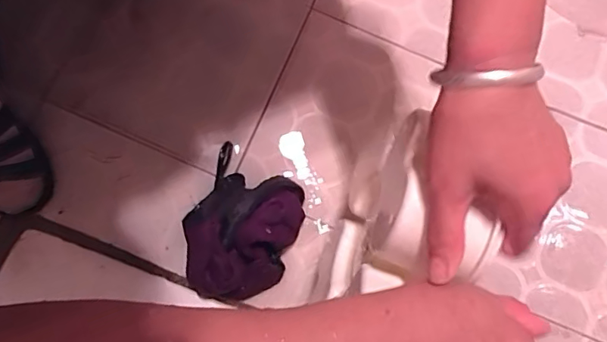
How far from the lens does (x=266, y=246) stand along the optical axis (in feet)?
1.76

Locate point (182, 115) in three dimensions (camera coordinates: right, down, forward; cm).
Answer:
(-14.5, -6.7, 60.2)

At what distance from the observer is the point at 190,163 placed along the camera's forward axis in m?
0.59

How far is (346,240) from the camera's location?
0.48 meters

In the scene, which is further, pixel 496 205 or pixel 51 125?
pixel 51 125

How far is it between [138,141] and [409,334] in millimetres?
429

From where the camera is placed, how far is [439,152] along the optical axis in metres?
0.29

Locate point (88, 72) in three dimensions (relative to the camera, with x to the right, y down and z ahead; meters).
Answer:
(-0.252, -0.116, 0.586)

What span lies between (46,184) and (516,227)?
0.49 meters

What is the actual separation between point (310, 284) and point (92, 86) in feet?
1.13

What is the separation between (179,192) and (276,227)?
0.13 m

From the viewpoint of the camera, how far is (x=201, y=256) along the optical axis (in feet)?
1.71

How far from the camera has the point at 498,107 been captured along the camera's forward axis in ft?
0.89

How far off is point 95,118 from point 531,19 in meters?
0.48

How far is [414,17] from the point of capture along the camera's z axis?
0.63 m

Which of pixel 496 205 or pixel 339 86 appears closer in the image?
pixel 496 205

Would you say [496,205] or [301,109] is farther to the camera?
[301,109]

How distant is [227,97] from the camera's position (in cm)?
61.1

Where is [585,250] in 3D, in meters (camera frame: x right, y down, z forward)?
(0.332, 0.094, 0.588)

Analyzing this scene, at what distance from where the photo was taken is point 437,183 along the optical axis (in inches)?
11.52

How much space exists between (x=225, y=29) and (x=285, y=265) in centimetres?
30.4
